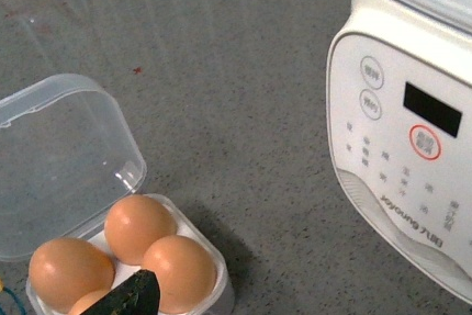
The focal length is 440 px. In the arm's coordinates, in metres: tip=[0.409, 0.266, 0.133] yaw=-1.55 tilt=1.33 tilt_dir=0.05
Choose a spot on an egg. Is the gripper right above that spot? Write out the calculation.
Egg: pixel (136, 222)
Going straight down, the gripper lands: below the picture
Offset right in the picture ≈ -0.115 m
Offset up in the picture ≈ 0.116 m
Picture right, in the arm's axes = (cos(yaw), sin(yaw)) = (cos(-1.55), sin(-1.55)) = (0.021, -1.000)
Picture up, in the arm's axes = (-sin(yaw), cos(yaw)) = (1.000, 0.021)
Move = offset right × picture right + offset up × picture up = -0.115 × (0.021, -1.000) + 0.116 × (1.000, 0.021) = (0.114, 0.117) m
New position = tip + move = (0.409, 0.266) + (0.114, 0.117) = (0.523, 0.383) m
Distance to move = √(0.114² + 0.117²) = 0.163 m
Lined up (within 0.02 m)? 0.163 ≥ 0.02, so no
